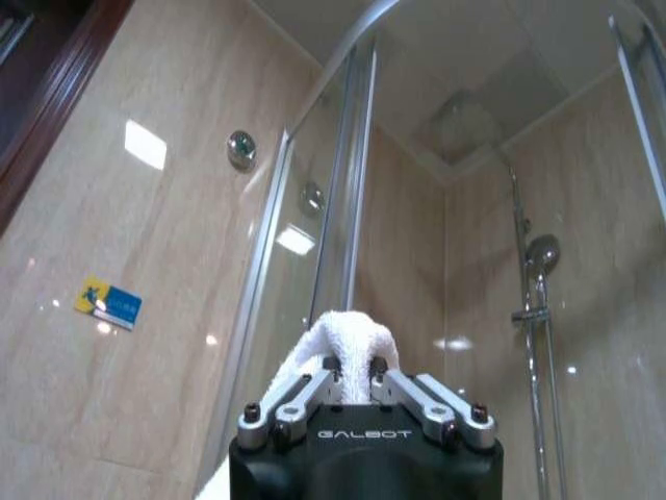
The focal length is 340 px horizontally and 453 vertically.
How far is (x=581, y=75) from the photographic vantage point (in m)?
1.192

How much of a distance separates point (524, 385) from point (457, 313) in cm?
36.2

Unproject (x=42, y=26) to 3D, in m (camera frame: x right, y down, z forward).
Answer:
(-0.792, -0.463, 0.916)

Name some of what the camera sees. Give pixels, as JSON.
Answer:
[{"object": "towel", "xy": [349, 344]}]

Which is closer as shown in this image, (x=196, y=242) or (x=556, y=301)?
(x=196, y=242)

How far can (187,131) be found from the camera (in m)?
1.009

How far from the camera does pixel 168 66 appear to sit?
1.030 m

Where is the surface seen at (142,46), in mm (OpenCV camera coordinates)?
(-576, -466, 1005)

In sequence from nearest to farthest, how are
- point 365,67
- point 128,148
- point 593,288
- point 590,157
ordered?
point 365,67, point 128,148, point 593,288, point 590,157

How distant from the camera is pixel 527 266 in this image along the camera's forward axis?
117.8cm

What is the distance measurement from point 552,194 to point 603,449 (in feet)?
2.138

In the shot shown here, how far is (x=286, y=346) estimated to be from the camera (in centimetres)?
94.4

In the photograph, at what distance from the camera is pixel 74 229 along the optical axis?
0.788 m

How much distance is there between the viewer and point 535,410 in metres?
1.035

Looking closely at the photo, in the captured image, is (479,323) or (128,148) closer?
(128,148)

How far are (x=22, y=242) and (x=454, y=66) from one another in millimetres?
1332

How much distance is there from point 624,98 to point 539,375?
0.744m

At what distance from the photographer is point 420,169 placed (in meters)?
1.622
